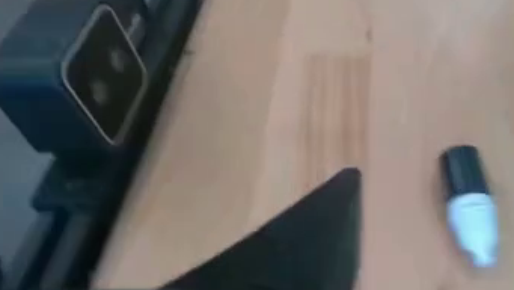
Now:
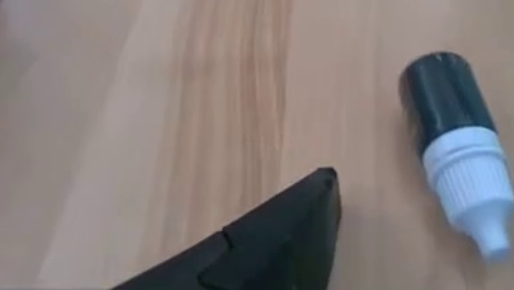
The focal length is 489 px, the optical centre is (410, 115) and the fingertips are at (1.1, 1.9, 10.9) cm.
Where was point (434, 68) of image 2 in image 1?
[459, 156]
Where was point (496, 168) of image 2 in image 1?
[490, 217]
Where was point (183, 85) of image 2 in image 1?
[306, 148]
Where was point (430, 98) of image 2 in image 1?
[455, 174]
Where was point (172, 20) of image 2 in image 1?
[297, 102]
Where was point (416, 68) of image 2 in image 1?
[448, 154]
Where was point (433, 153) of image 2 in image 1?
[454, 205]
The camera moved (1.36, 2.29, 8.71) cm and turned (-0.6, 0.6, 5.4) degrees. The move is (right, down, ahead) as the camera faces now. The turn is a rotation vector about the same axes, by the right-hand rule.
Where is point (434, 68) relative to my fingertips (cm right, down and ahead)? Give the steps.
In image 1: (459, 156)
Lens distortion: small
Without the rotation = (459, 156) rotated by (0.6, -0.6, -5.4) degrees = (457, 146)
Parallax in y = 146 − 68 = 78 px
Pixels from centre = 146 − 115 = 31 px
Depth = (focal length × move down − pixels from centre × move ahead) ÷ parallax = (489 × 2.29 − 31 × 8.71) ÷ 78 = (1119.81 − 270.01) ÷ 78 = 849.8 ÷ 78 = 10.9 cm
Right of the camera = (x − centre x) × depth ÷ focal length = (434 − 410) × 10.9 ÷ 489 = 0.5 cm
Down from the camera = (y − centre y) × depth ÷ focal length = (68 − 115) × 10.9 ÷ 489 = -1.0 cm
Offset = (right, down, depth) − fingertips = (0.5, -1.0, 10.9) − (1.1, 1.9, 10.9) = (-0.6, -2.9, 0.0) cm
Between the fingers? no
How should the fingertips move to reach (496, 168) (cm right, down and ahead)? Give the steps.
In image 1: (490, 217)
Lens distortion: small
Without the rotation = (490, 217) rotated by (0.6, -0.6, -5.4) degrees = (494, 204)
Parallax in y = 204 − 168 = 36 px
Pixels from centre = 204 − 115 = 89 px
Depth = (focal length × move down − pixels from centre × move ahead) ÷ parallax = (489 × 2.29 − 89 × 8.71) ÷ 36 = (1119.81 − 775.19) ÷ 36 = 344.62 ÷ 36 = 9.6 cm
Right of the camera = (x − centre x) × depth ÷ focal length = (496 − 410) × 9.6 ÷ 489 = 1.7 cm
Down from the camera = (y − centre y) × depth ÷ focal length = (168 − 115) × 9.6 ÷ 489 = 1.0 cm
Offset = (right, down, depth) − fingertips = (1.7, 1.0, 9.6) − (1.1, 1.9, 10.9) = (0.6, -0.9, -1.3) cm
Between the fingers? maybe
